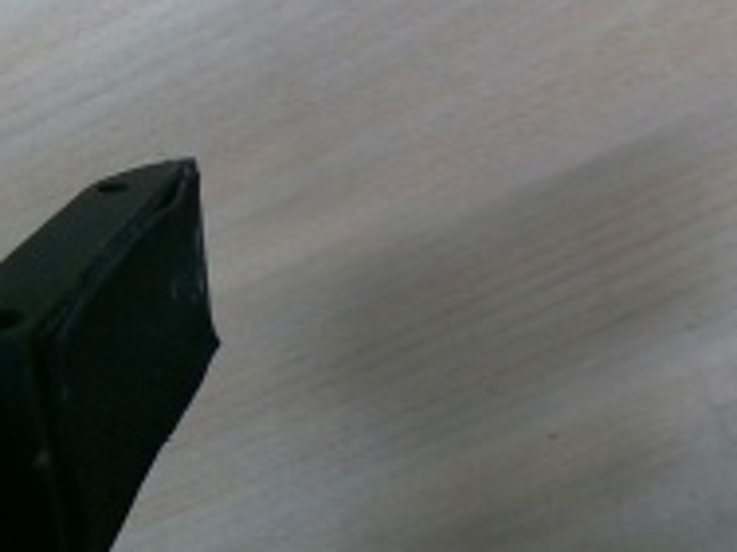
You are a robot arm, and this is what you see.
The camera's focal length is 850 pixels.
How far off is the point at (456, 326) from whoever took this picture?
0.129 m
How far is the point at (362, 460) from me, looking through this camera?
0.132 m
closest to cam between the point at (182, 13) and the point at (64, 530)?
the point at (64, 530)
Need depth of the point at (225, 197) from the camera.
0.131 m
